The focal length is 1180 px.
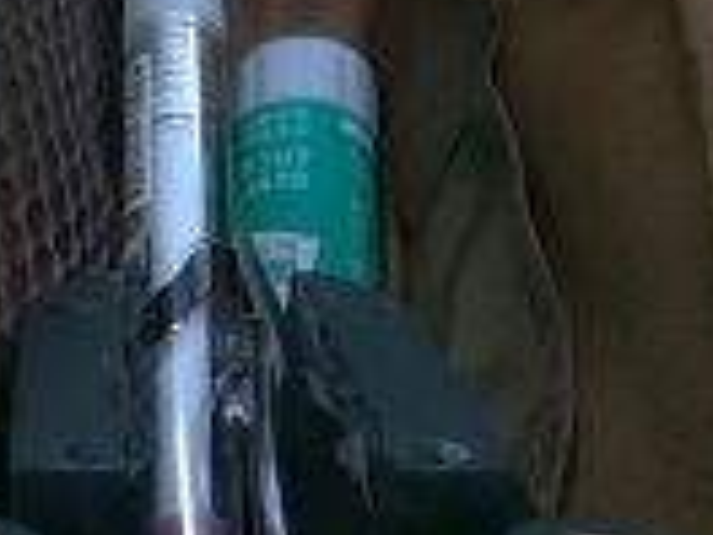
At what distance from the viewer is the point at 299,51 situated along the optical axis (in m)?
0.195

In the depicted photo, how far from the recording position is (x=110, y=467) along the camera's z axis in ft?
0.229

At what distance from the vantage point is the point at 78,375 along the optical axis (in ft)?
0.261

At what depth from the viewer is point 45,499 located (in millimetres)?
69

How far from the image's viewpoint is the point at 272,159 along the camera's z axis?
7.22 inches

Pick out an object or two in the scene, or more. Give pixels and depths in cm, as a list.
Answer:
- pen (175, 110): 11.3 cm
- green tube (315, 170): 18.2 cm

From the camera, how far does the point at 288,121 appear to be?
0.187 metres
